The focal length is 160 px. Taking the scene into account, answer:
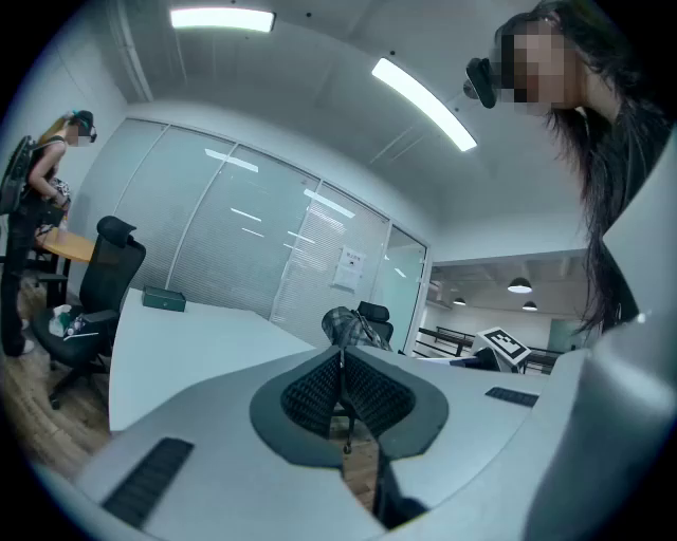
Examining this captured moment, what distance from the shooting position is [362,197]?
6.098ft

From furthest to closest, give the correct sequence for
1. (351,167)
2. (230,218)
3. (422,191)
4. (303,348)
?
(422,191) > (351,167) > (230,218) > (303,348)

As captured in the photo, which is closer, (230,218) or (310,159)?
(230,218)

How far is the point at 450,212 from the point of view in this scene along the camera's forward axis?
2328mm

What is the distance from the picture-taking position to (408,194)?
219.6 cm

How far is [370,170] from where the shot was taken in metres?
1.911

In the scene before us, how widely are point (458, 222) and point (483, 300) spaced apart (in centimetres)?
362.2

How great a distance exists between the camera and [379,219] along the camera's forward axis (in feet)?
6.404

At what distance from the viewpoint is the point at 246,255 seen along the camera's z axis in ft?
4.354

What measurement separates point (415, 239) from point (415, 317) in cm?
117.5

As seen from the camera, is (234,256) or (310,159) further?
(310,159)

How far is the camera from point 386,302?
6.597 ft

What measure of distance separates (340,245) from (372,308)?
0.738 meters

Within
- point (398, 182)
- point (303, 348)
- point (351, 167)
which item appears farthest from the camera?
point (398, 182)

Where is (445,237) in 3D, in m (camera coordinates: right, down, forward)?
(1.728, -0.540, 2.294)

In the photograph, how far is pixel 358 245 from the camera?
5.938ft

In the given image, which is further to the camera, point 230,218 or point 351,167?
point 351,167

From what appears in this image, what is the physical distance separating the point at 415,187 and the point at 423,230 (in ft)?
2.342

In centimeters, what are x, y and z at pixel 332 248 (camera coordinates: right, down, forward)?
(-7.1, -22.9, 168.1)

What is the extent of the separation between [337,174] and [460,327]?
5.961m

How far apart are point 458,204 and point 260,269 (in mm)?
3031

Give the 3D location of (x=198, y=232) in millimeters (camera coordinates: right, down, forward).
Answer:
(-1257, -334, 1135)

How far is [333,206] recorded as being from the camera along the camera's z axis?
5.558ft
